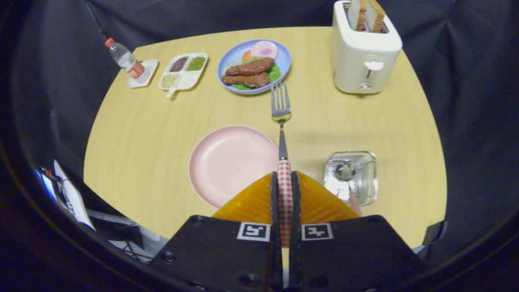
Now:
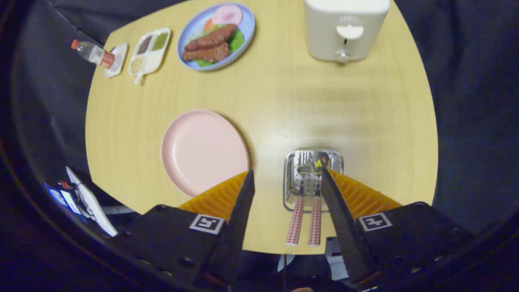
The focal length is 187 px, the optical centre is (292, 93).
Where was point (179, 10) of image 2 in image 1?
[215, 39]
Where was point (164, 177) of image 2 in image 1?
[184, 188]
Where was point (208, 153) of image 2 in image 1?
[239, 166]
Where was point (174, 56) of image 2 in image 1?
[211, 78]
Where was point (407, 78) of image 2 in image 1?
[414, 106]
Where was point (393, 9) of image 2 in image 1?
[402, 51]
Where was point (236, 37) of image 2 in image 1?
[273, 69]
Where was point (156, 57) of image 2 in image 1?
[192, 76]
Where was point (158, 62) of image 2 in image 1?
[194, 81]
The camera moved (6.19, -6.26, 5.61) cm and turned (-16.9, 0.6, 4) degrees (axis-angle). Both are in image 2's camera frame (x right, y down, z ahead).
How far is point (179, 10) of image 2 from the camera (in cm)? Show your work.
Match in image 1: (215, 39)
Lens distortion: too large to triangulate
Depth ≈ 46.9 cm
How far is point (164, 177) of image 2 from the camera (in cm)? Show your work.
Match in image 1: (184, 188)
Lens distortion: too large to triangulate
Depth ≈ 31.5 cm
